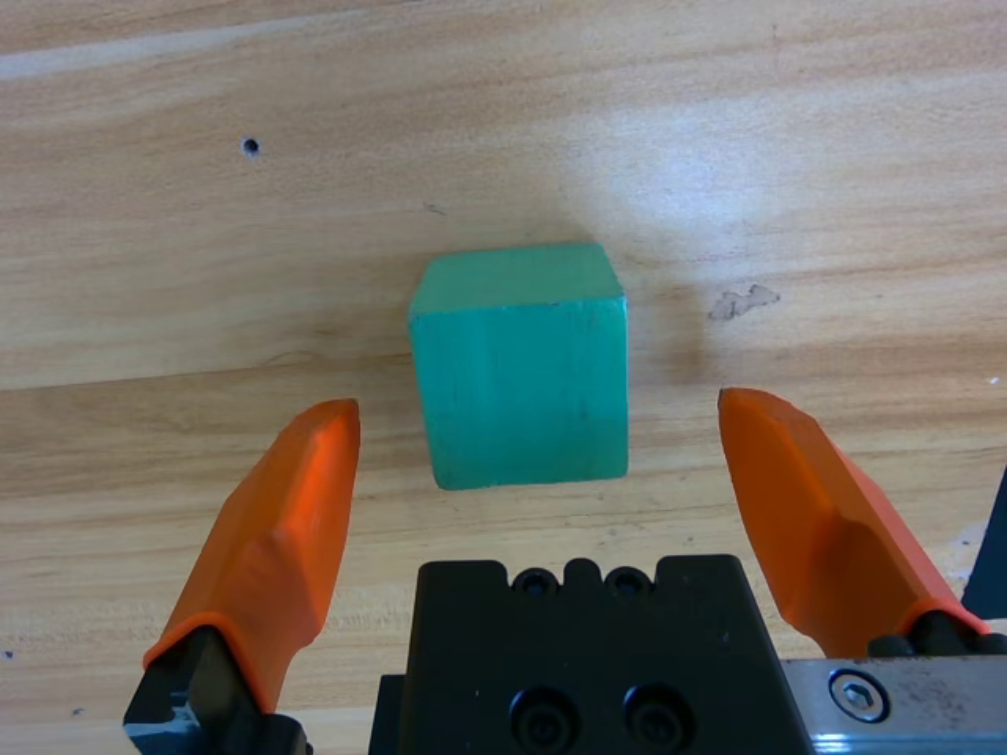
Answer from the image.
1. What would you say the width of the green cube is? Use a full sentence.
In reality, the green cube is 3.9 cm wide.
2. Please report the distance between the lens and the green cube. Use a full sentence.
Along the camera's viewing axis, the green cube is 11.4 cm out.
